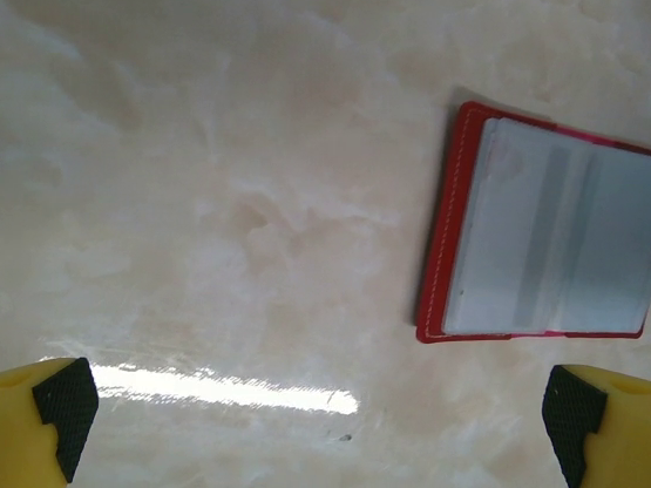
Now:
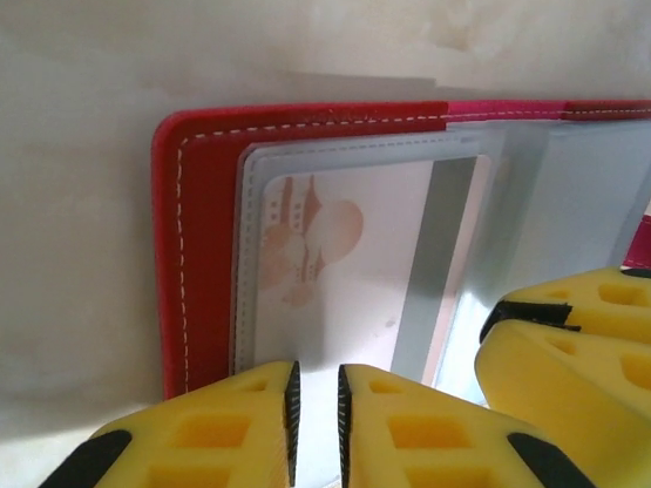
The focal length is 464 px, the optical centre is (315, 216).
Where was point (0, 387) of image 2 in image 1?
[369, 217]
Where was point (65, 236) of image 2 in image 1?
[401, 156]
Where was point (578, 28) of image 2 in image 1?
[606, 96]
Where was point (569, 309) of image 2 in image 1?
moved
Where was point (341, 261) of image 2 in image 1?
[501, 184]
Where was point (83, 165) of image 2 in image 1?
[412, 130]
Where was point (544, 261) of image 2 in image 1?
[607, 218]
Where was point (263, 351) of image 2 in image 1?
[467, 222]
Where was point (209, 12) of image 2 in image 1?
[455, 80]
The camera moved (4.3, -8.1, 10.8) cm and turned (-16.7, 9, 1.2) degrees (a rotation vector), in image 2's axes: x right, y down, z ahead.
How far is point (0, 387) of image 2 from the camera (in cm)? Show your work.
Same point in image 1: (369, 217)
Lens distortion: small
Corrected for the turn = (369, 217) rotated by (16.7, -9, -1.2) degrees = (295, 78)
Parallax in y = 78 − 387 = -309 px
Pixels from centre = 78 − 216 = -138 px
Depth = (focal length × move down − pixels from centre × move ahead) ÷ parallax = (464 × (-8.1) − (-138) × 10.8) ÷ (-309) = (-3758.4 − (-1490.4)) ÷ (-309) = -2268 ÷ (-309) = 7.3 cm
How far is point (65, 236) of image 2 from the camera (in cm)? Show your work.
Same point in image 1: (401, 156)
Lens distortion: small
Corrected for the turn = (401, 156) rotated by (16.7, -9, -1.2) degrees = (328, 10)
Parallax in x = 328 − 65 = 263 px
Pixels from centre = 328 − 315 = 13 px
Depth = (focal length × move right − pixels from centre × move ahead) ÷ parallax = (464 × 4.3 − 13 × 10.8) ÷ 263 = (1995.2 − 140.4) ÷ 263 = 1854.8 ÷ 263 = 7.1 cm
